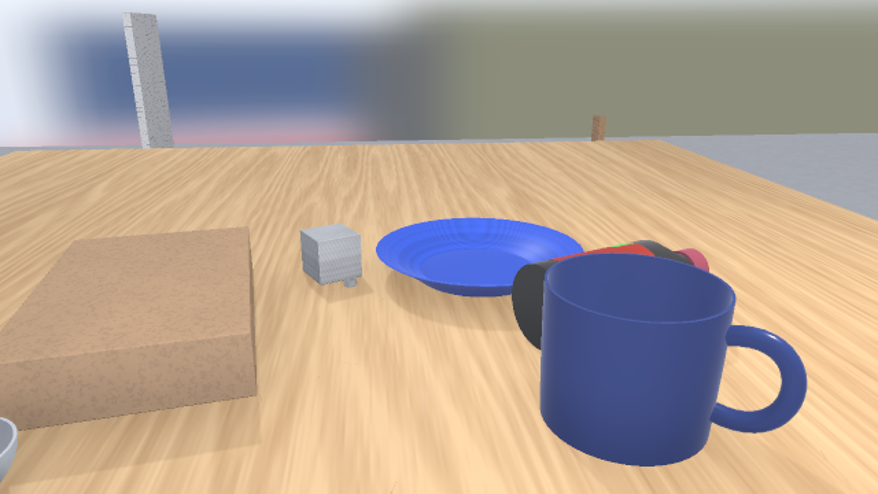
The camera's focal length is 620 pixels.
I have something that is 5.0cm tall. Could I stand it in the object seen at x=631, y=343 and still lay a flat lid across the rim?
yep

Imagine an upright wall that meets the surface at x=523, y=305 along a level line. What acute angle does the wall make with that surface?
approx. 0 degrees

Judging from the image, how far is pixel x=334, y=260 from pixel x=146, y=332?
approx. 18.2cm

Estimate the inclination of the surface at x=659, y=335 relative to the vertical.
approx. 0 degrees

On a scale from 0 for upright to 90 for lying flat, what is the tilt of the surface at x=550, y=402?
approx. 2 degrees

